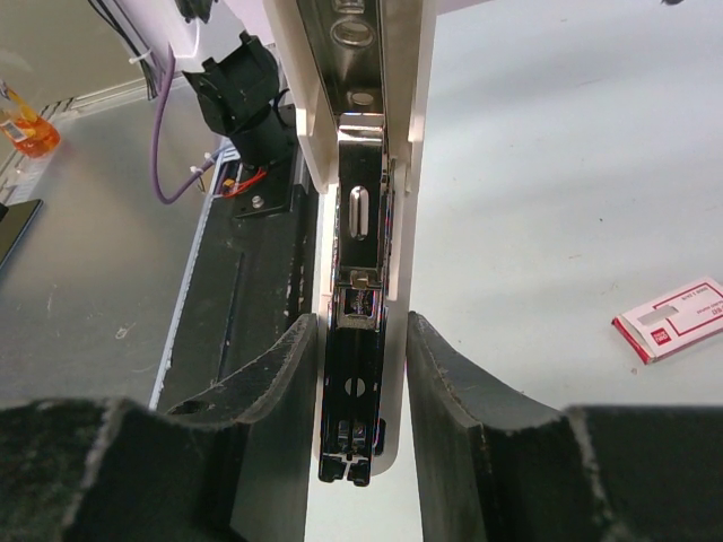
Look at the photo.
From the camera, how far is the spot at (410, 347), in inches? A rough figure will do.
about 5 inches
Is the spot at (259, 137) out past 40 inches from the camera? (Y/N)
N
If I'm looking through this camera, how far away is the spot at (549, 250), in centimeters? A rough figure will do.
about 38 centimeters
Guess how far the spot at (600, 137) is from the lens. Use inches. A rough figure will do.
about 17 inches
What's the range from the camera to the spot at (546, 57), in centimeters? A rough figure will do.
about 53 centimeters
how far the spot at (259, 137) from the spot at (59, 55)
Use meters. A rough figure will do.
about 0.59 meters
